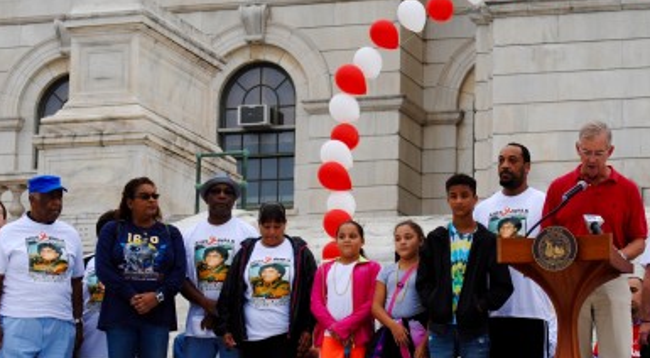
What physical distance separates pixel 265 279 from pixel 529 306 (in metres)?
1.83

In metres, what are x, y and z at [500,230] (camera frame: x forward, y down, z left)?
(14.73, 0.32, -1.11)

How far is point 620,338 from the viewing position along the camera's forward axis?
45.1 feet

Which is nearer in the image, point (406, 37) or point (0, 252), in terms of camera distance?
point (0, 252)

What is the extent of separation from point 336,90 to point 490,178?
598cm

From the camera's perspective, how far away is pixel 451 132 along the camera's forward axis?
34165mm

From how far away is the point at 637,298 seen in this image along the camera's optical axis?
52.7 ft

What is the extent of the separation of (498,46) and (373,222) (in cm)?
483

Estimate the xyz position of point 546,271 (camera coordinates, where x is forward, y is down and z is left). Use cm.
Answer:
(1305, 51, -123)

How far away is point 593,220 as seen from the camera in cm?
1348

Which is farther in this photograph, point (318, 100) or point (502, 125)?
point (318, 100)

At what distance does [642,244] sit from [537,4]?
14208 mm

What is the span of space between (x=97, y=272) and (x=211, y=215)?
3.49 ft

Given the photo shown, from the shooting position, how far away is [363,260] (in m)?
15.5

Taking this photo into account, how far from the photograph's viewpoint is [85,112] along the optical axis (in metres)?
24.4

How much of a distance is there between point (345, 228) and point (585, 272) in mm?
2870

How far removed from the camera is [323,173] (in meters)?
22.0

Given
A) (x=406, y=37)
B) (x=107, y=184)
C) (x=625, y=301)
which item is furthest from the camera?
(x=406, y=37)

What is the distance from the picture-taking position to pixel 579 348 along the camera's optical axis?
44.3ft

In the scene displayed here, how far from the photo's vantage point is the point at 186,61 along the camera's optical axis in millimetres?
25918

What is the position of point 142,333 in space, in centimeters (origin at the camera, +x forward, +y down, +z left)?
(1483, 98, 115)

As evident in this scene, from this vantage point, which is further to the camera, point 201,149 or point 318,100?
point 318,100

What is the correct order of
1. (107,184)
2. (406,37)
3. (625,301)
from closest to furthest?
(625,301) → (107,184) → (406,37)
